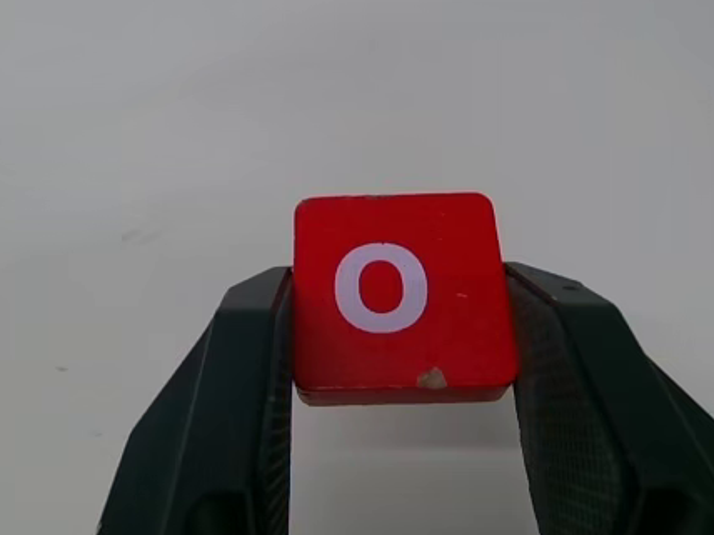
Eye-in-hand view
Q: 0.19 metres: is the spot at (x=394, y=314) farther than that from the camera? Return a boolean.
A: False
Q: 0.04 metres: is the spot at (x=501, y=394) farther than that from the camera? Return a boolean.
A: True
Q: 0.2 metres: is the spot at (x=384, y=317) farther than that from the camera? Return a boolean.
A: False
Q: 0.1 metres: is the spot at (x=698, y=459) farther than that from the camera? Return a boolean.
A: False
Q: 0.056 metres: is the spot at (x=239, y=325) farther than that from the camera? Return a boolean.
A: True
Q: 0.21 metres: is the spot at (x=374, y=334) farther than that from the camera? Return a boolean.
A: False
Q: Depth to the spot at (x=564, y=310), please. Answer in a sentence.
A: The image puts the spot at (x=564, y=310) at a depth of 0.078 metres.
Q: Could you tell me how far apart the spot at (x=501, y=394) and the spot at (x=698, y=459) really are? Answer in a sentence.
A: From the spot at (x=501, y=394) to the spot at (x=698, y=459) it is 0.032 metres.
